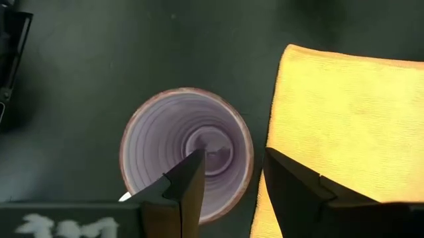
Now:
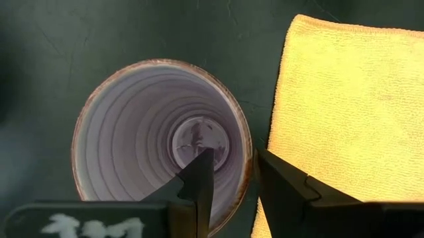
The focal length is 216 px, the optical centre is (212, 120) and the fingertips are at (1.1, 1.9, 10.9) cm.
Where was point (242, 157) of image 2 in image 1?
[245, 160]
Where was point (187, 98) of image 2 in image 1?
[199, 112]
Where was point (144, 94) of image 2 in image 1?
[169, 113]
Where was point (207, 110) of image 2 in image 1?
[215, 121]
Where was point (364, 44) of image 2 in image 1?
[343, 69]
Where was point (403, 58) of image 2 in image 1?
[374, 81]
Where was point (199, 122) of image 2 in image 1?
[209, 132]
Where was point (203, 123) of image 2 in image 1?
[212, 132]
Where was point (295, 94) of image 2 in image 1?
[288, 109]
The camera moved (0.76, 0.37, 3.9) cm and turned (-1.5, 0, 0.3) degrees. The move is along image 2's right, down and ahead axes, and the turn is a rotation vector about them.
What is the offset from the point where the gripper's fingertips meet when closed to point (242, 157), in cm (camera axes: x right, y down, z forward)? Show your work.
Match in image 1: (245, 160)
Lens distortion: small
With the camera's turn undone = (245, 160) rotated by (1.5, 0, -0.3) degrees = (245, 154)
Disparity in x = 245 - 242 = 3 px, too small to triangulate
Depth by eye: about 9.3 cm
Right of the camera = (x - centre x) * depth / focal length = (242 - 212) * 9.3 / 216 = 1.3 cm
Down from the camera = (y - centre y) * depth / focal length = (157 - 120) * 9.3 / 216 = 1.6 cm
Offset = (right, down, depth) - fingertips = (1.3, 1.6, 9.3) - (1.1, 1.9, 10.9) = (0.2, -0.3, -1.6) cm
If I closed now, would that point be between the fingertips? yes
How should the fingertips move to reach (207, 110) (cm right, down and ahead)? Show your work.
Match in image 1: (215, 121)
Lens distortion: small
With the camera's turn undone = (215, 121) rotated by (1.5, 0, -0.3) degrees = (215, 115)
Disparity in x = 215 - 207 = 8 px, too small to triangulate
Depth by eye: about 16.7 cm
Right of the camera = (x - centre x) * depth / focal length = (207 - 212) * 16.7 / 216 = -0.4 cm
Down from the camera = (y - centre y) * depth / focal length = (110 - 120) * 16.7 / 216 = -0.8 cm
Offset = (right, down, depth) - fingertips = (-0.4, -0.8, 16.7) - (1.1, 1.9, 10.9) = (-1.5, -2.7, 5.8) cm
If I closed now, would that point be between the fingertips? no
